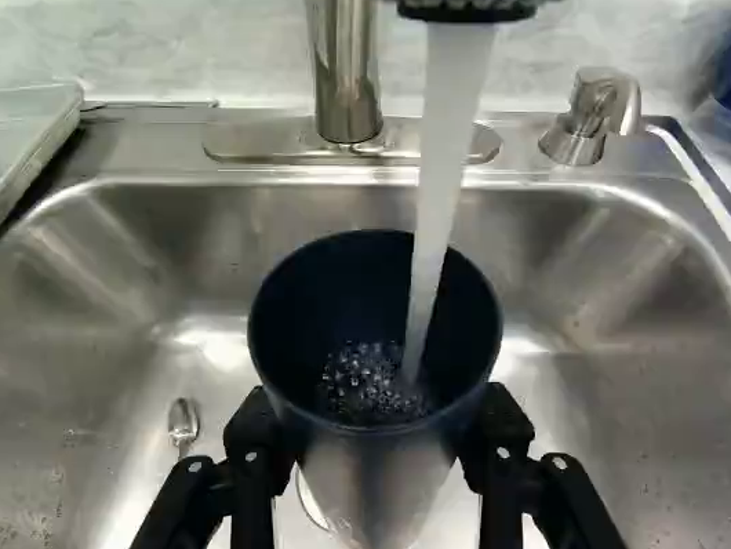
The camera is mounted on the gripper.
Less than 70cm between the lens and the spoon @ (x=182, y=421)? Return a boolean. true
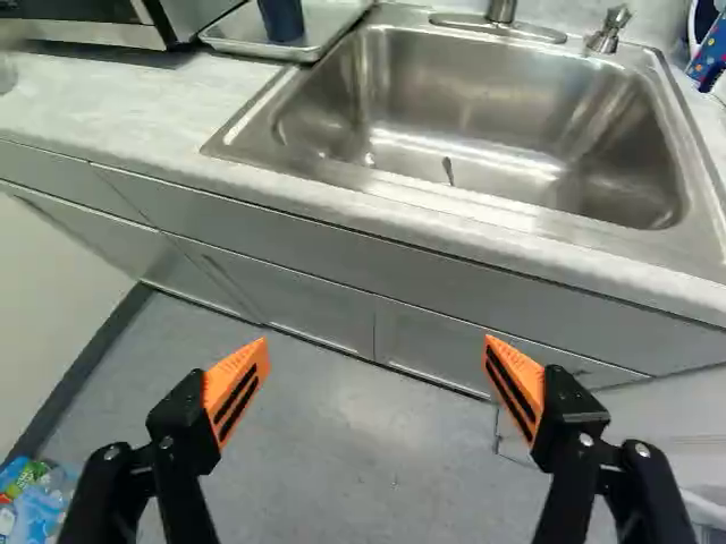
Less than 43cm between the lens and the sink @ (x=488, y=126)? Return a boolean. false
